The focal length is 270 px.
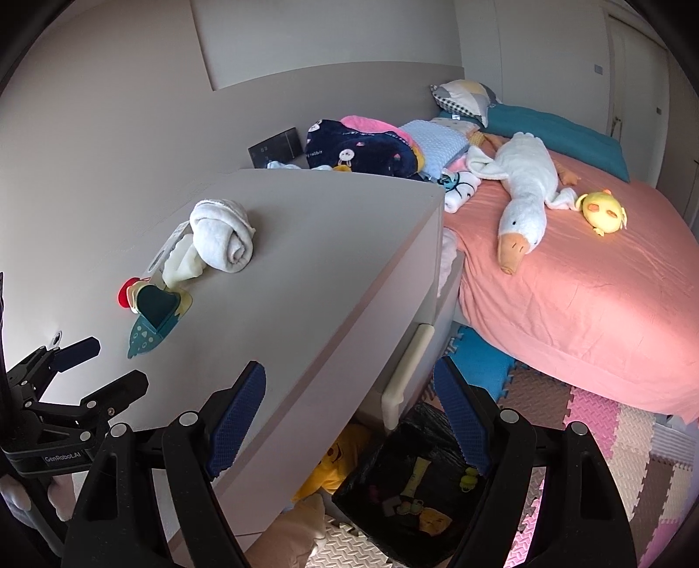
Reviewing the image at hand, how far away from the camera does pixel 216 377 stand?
0.19 m

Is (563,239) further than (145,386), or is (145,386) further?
(563,239)

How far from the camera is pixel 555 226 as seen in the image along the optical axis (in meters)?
0.65

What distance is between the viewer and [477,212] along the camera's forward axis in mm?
730

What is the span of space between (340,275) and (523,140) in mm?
1084

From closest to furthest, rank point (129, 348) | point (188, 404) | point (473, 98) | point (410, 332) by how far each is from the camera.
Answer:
point (188, 404) < point (129, 348) < point (410, 332) < point (473, 98)

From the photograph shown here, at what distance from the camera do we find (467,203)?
2.516 feet

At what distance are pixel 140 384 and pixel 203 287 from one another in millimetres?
163

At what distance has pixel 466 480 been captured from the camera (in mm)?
596

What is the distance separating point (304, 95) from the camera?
620mm

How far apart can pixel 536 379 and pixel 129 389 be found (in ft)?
3.60

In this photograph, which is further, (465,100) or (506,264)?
(465,100)

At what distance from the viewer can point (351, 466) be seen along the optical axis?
69.4cm

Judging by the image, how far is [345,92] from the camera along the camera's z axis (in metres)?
0.74

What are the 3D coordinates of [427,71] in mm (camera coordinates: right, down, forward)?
(468, -1345, 1154)

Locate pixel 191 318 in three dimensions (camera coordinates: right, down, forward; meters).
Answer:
(-0.162, 0.025, 0.240)

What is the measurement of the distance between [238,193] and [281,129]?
1.028 ft

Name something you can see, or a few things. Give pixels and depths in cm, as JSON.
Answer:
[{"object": "black-lined bin", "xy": [415, 503], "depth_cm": 58.7}]
